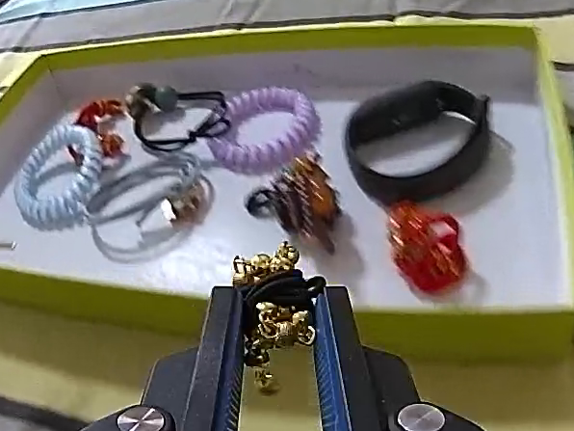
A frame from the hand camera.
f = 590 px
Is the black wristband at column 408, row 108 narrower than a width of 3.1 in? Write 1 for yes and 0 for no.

1

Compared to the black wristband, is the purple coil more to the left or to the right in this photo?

left

